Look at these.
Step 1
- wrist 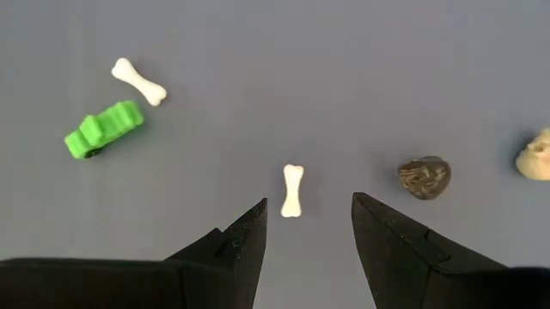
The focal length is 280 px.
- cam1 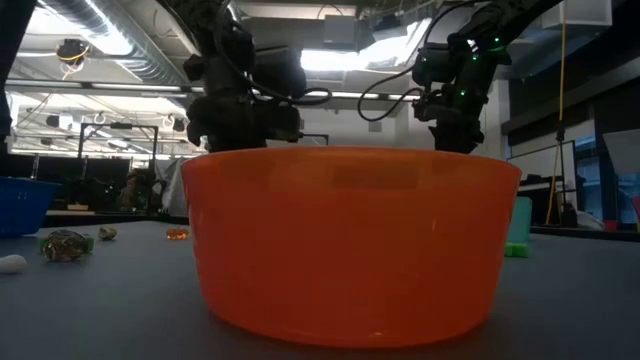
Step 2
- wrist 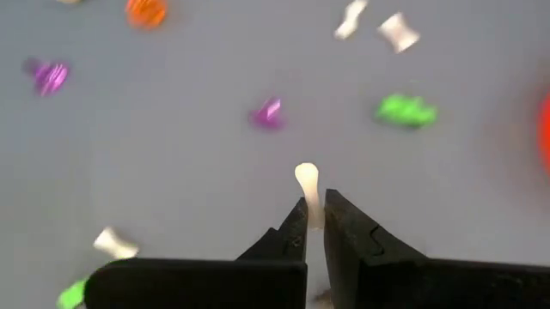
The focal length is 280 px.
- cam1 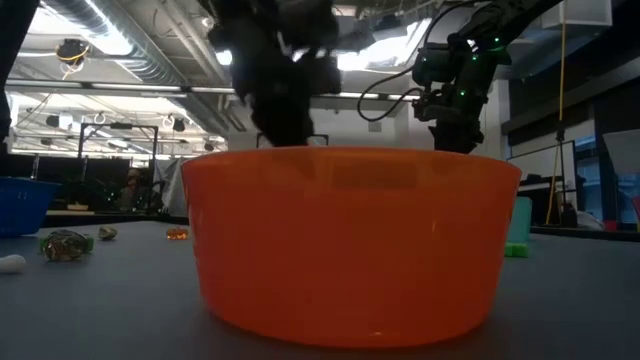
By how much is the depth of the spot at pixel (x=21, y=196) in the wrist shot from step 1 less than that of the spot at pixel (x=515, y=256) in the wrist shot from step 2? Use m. 0.059
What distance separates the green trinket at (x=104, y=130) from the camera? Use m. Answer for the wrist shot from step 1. 0.114
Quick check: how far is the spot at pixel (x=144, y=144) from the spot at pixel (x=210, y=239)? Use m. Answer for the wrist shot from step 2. 0.075
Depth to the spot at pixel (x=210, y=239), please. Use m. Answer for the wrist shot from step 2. 0.178
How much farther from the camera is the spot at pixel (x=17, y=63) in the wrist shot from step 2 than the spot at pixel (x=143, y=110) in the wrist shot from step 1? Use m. 0.056
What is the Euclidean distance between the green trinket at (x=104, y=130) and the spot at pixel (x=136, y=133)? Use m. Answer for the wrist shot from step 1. 0.016
